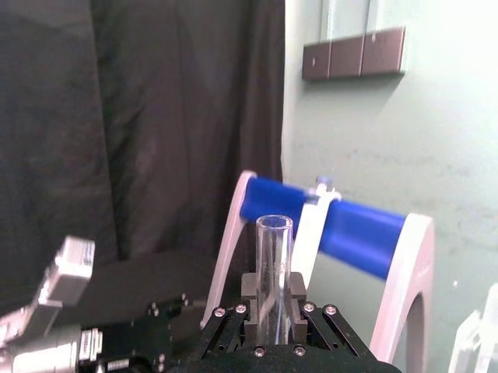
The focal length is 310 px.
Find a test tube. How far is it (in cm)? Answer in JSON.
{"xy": [274, 265], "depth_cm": 13.9}
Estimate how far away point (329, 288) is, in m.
0.92
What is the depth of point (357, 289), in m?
0.84
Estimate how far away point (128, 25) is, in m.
0.63
